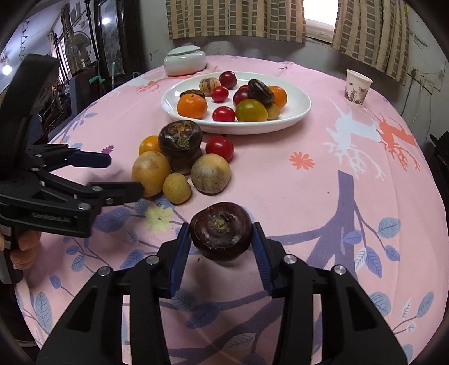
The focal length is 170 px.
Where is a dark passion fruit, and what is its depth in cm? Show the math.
Position in the image: (222, 228)
Edge pixels: (195, 246), (249, 217)
Size in the image = √((249 − 195)² + (246 − 217)²) = 61 px
Physical size ≈ 4.1 cm
Distance = focal length × physical size / size in the image = 170 × 4.1 / 61 = 11.4 cm
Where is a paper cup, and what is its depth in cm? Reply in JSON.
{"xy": [354, 86], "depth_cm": 26.4}
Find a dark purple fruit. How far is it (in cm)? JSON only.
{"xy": [259, 91], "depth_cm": 20.1}
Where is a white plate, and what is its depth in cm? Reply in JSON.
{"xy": [298, 107], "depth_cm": 25.5}
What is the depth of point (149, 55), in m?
1.13
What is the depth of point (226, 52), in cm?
92.3
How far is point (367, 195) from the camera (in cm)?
15.4
